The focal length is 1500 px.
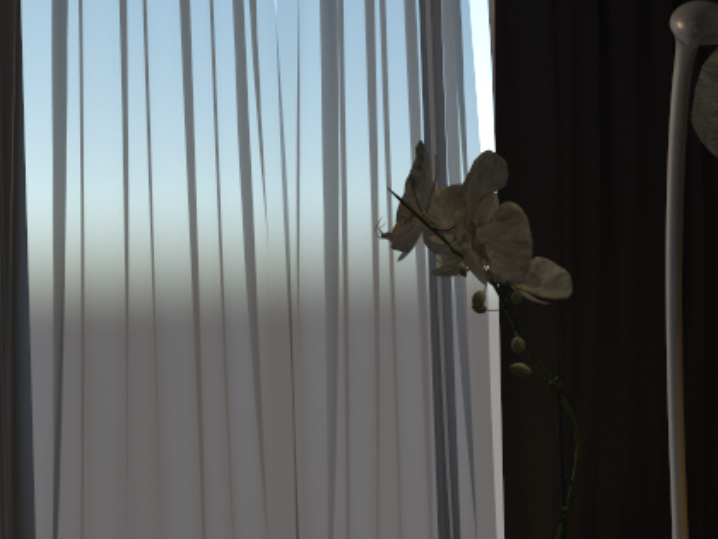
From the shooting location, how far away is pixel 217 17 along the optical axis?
4371mm

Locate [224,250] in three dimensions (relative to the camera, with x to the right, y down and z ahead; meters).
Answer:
(-0.38, -0.05, 4.36)

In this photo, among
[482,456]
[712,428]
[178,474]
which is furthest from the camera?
[712,428]

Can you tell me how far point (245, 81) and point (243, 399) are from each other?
92 cm

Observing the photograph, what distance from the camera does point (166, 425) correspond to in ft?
13.6

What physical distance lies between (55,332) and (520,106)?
193cm

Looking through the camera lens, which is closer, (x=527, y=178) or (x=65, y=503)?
(x=65, y=503)

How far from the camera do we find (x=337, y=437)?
15.4ft

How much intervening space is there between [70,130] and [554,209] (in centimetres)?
179

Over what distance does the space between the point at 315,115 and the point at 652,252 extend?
1698 mm

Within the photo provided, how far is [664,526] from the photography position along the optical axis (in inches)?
228

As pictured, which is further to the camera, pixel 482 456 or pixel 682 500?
pixel 482 456

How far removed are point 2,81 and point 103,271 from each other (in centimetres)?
56

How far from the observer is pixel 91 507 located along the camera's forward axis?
391 cm

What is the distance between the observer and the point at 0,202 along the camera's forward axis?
3686 millimetres

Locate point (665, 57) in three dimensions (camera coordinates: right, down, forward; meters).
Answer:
(1.18, -0.82, 5.74)

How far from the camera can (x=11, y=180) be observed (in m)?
3.72

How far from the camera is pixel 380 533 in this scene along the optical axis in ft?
16.0

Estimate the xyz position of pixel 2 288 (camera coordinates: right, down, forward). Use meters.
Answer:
(-0.86, 0.05, 3.68)

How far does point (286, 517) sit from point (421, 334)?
861 mm

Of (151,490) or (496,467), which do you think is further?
(496,467)

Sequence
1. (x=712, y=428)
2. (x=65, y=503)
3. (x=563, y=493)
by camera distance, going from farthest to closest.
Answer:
(x=712, y=428) > (x=65, y=503) > (x=563, y=493)

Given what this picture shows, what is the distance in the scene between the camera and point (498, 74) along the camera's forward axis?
194 inches
